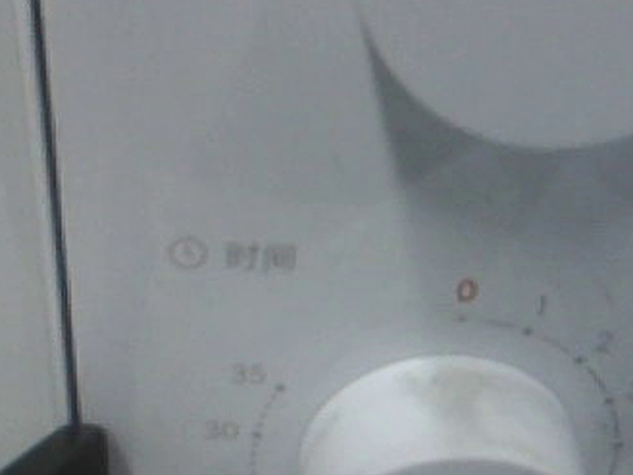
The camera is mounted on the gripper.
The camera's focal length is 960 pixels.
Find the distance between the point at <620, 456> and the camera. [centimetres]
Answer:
12.4 centimetres
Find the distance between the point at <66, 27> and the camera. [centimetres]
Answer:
9.4 centimetres
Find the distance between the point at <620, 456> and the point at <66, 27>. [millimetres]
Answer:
86 millimetres
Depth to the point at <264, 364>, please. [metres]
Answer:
0.115 metres
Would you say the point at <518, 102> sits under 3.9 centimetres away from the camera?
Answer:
nope
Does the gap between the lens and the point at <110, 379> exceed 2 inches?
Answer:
yep
